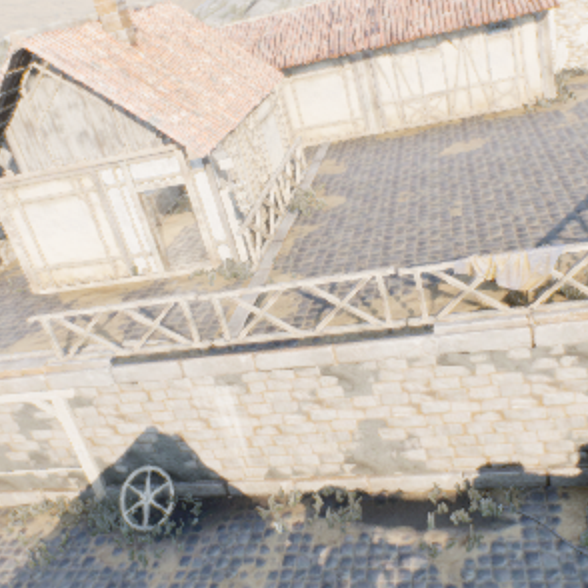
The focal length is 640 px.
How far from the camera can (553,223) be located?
1288cm

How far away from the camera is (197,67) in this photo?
15.8 metres

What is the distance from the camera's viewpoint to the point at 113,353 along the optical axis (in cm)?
1224

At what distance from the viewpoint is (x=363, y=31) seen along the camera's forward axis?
2030 centimetres

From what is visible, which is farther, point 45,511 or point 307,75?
point 307,75

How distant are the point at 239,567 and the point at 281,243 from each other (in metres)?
6.97

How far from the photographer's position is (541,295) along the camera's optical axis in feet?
32.8

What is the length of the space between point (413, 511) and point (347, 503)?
49.4 inches

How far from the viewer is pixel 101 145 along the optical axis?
13.8 meters

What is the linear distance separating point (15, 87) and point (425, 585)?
1224 cm

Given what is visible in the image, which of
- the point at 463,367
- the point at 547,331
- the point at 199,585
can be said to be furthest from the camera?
the point at 199,585

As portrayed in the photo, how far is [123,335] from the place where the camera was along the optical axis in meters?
13.2

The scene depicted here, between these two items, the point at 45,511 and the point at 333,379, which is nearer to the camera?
the point at 333,379

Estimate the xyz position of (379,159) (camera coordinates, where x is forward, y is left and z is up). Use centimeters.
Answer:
(1932, -262, 422)

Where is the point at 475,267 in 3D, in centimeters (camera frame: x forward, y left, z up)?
(986, -279, 46)

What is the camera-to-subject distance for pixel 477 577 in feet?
34.3

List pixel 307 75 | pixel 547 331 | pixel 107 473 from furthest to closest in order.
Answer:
pixel 307 75 > pixel 107 473 > pixel 547 331

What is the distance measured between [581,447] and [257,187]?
29.9 feet

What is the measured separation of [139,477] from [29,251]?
20.4 feet

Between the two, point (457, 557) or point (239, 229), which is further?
point (239, 229)

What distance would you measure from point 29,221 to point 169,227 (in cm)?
422

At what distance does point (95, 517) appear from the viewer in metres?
13.7

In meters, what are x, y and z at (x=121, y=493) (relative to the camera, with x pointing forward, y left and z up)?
(13.83, 3.59, -4.05)
